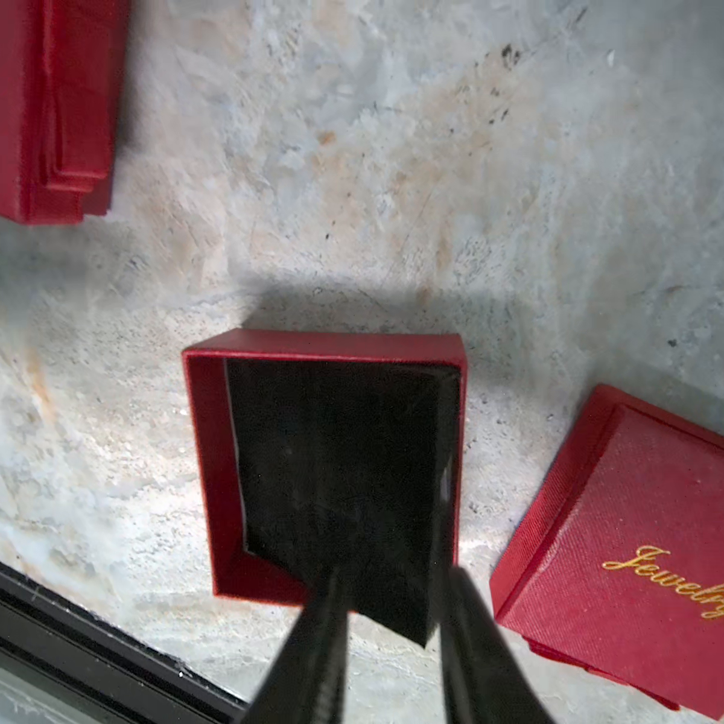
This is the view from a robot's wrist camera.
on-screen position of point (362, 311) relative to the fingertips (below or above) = above
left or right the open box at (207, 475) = left
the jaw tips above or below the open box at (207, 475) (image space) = below
